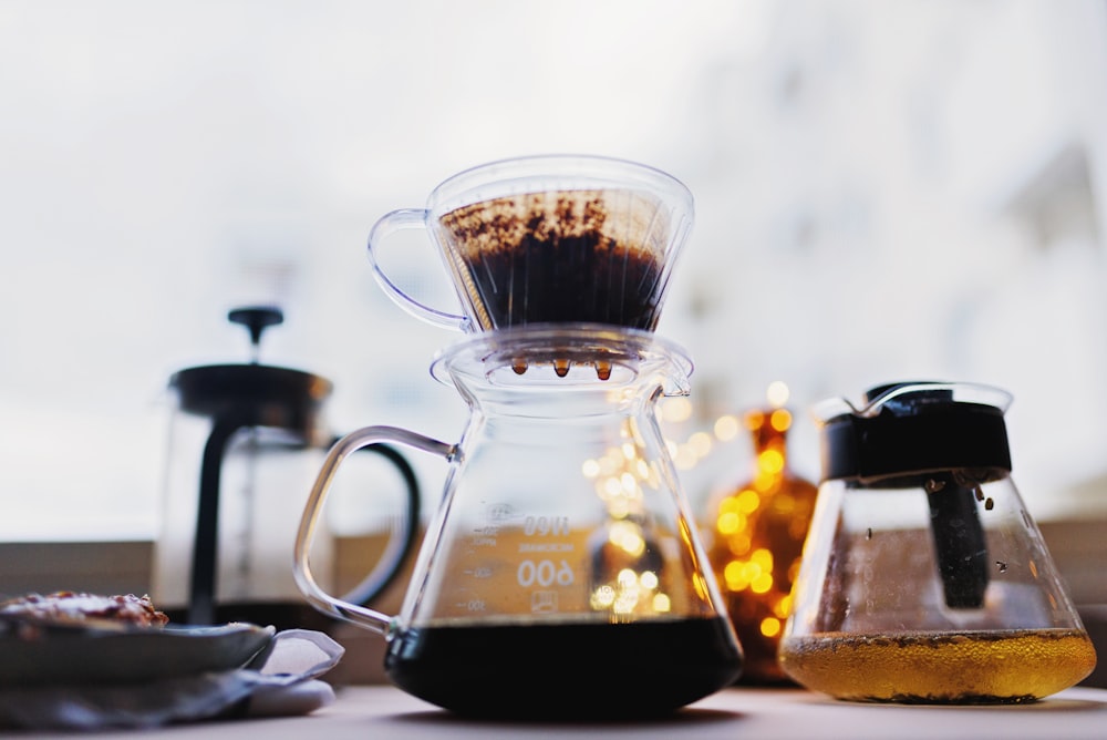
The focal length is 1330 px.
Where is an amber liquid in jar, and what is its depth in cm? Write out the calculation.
Pixel: (942, 665)
Endpoints: (783, 665), (1095, 663)
Apparent span = √((1095 − 783)² + (665 − 663)²) = 312 px
Physical span ≈ 12.9 cm
Distance = focal length × physical span / apparent span = 1330 × 12.9 / 312 = 55.0 cm
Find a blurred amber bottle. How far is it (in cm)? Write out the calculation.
Pixel: (763, 545)
Endpoints: (752, 682), (772, 410)
Apparent span = √((772 − 752)² + (682 − 410)²) = 273 px
Physical span ≈ 15.4 cm
Distance = focal length × physical span / apparent span = 1330 × 15.4 / 273 = 75.0 cm
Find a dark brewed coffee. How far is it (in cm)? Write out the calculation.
Pixel: (567, 667)
Endpoints: (388, 670), (740, 664)
Apparent span = √((740 − 388)² + (670 − 664)²) = 352 px
Physical span ≈ 13.0 cm
Distance = focal length × physical span / apparent span = 1330 × 13.0 / 352 = 49.1 cm
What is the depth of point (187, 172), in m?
0.97
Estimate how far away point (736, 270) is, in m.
1.02
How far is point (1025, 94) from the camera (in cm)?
100.9
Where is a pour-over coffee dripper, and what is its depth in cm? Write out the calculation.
Pixel: (548, 243)
Endpoints: (369, 254), (685, 234)
Apparent span = √((685 − 369)² + (254 − 234)²) = 317 px
Physical span ≈ 13.1 cm
Distance = focal length × physical span / apparent span = 1330 × 13.1 / 317 = 55.0 cm
